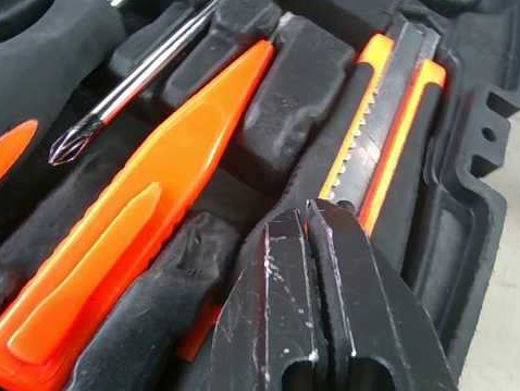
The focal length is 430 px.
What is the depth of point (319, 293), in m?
0.067
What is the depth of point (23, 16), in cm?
10.9
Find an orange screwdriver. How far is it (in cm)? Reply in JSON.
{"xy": [28, 352], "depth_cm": 8.0}
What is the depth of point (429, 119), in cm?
13.0
